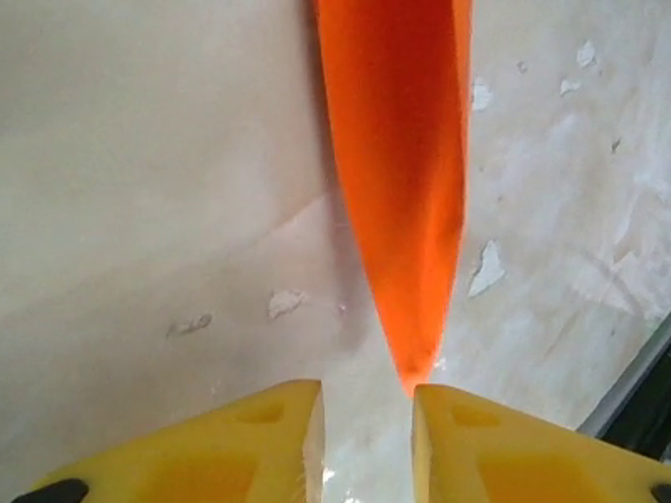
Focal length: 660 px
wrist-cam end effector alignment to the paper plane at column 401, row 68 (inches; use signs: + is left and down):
(-0.2, -1.8)
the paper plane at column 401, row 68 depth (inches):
3.5
